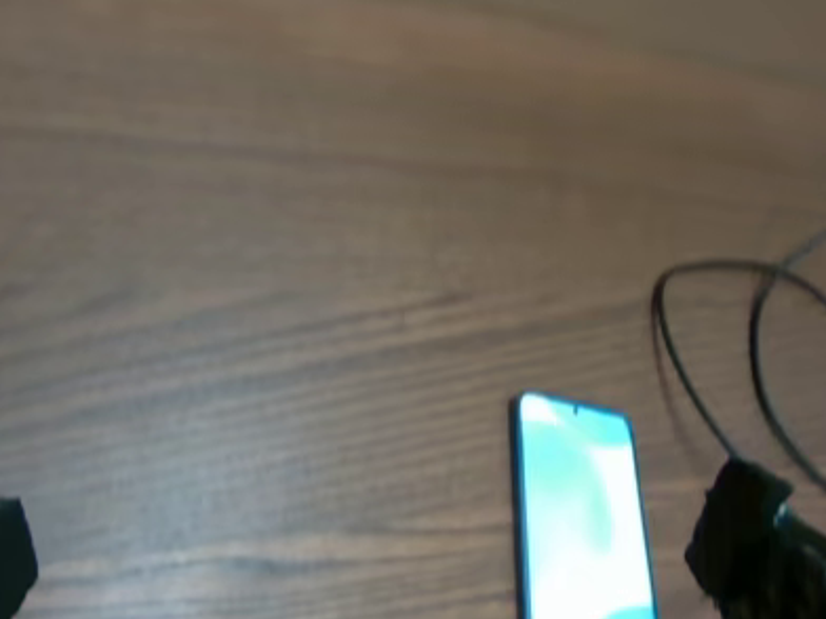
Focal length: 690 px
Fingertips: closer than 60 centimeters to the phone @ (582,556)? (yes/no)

Yes

